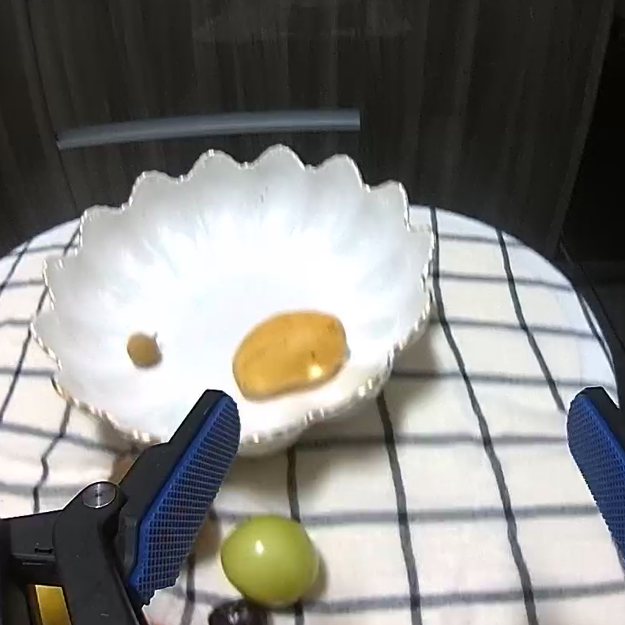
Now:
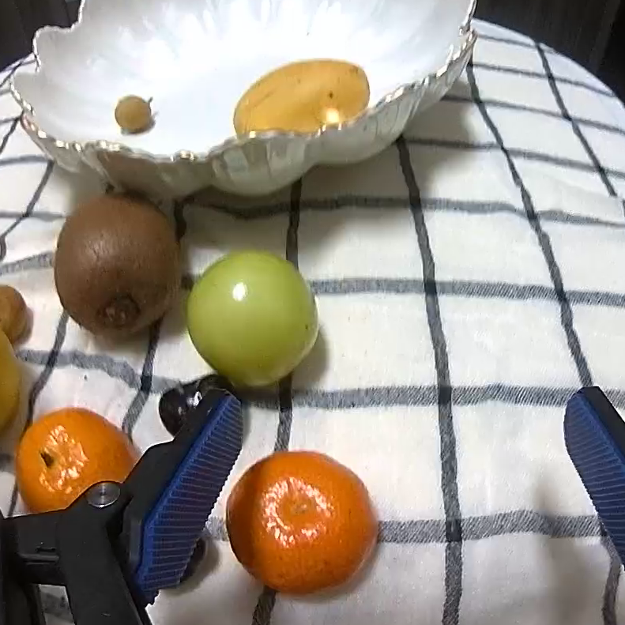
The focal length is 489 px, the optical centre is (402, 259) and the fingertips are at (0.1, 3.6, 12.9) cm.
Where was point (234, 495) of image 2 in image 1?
out of view
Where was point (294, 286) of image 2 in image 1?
[300, 543]
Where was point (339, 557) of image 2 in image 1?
out of view
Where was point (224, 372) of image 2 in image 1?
[252, 599]
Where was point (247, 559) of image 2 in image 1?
out of view
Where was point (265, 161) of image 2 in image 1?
[268, 439]
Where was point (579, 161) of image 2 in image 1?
[532, 376]
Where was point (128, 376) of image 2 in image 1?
[176, 591]
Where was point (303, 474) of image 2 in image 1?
out of view
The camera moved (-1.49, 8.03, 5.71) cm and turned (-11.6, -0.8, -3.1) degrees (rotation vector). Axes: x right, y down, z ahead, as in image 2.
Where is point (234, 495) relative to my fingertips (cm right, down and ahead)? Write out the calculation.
Match in image 1: out of view, so can't triangulate
Estimated depth: about 12.6 cm
Right of the camera: about -5.0 cm
Down from the camera: about 6.9 cm
From the fingertips = (right, down, depth) - fingertips = (-5.0, 6.9, 12.6) - (0.1, 3.6, 12.9) = (-5.1, 3.3, -0.3) cm
Would closing now pinch that exact spot? no
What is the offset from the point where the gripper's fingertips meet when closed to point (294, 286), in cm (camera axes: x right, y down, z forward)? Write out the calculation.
Match in image 1: (300, 543)
Lens distortion: too large to triangulate
Estimated depth: about 16.5 cm
Right of the camera = (x - centre x) * depth / focal length = (294 - 402) * 16.5 / 489 = -3.6 cm
Down from the camera = (y - centre y) * depth / focal length = (286 - 259) * 16.5 / 489 = 0.9 cm
From the fingertips = (right, down, depth) - fingertips = (-3.6, 0.9, 16.5) - (0.1, 3.6, 12.9) = (-3.7, -2.7, 3.6) cm
Would closing now pinch that exact spot? no
